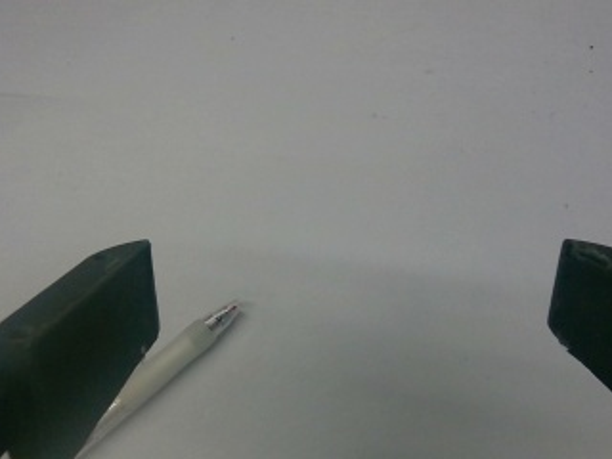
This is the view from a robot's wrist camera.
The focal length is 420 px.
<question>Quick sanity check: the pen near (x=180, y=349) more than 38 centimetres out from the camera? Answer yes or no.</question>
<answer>no</answer>
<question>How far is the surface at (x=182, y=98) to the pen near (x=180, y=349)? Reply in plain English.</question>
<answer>I get 16.4 centimetres.</answer>
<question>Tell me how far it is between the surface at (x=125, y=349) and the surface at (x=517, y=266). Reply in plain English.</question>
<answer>About 15.3 centimetres, straight-line.</answer>
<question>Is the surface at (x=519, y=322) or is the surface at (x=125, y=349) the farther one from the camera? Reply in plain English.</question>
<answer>The surface at (x=519, y=322) is the more distant one.</answer>
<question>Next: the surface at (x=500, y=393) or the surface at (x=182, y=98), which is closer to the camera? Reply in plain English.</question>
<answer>Should be the surface at (x=500, y=393).</answer>
